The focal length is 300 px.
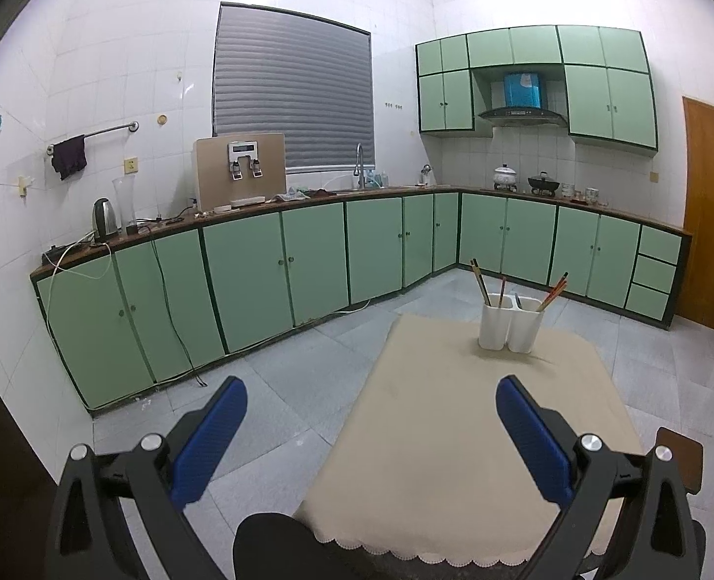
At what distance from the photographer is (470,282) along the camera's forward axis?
2515 millimetres

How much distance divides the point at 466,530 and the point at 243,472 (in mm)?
887

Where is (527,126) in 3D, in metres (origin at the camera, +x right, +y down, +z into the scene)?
(1.656, -1.636, 2.324)

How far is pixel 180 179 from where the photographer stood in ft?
5.068

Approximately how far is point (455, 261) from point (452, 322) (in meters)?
2.162

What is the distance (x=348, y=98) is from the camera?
217.2 centimetres

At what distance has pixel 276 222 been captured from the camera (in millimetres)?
1543

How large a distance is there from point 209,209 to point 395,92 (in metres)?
2.156

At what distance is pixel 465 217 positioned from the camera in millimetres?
2662

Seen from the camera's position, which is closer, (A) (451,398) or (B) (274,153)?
(A) (451,398)

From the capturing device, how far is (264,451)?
0.998 m

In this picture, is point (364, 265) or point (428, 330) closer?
point (428, 330)

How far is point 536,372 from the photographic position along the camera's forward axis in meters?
0.582

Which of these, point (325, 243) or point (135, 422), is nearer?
point (135, 422)

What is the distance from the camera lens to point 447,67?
2.317 m

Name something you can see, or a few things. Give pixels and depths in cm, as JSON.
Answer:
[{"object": "beige cloth", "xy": [469, 447], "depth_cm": 42.8}, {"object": "white two-part utensil holder", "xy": [504, 324], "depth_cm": 65.0}]

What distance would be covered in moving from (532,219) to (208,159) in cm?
238.0

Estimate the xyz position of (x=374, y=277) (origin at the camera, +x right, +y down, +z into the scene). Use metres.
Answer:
(0.126, -0.088, 2.122)
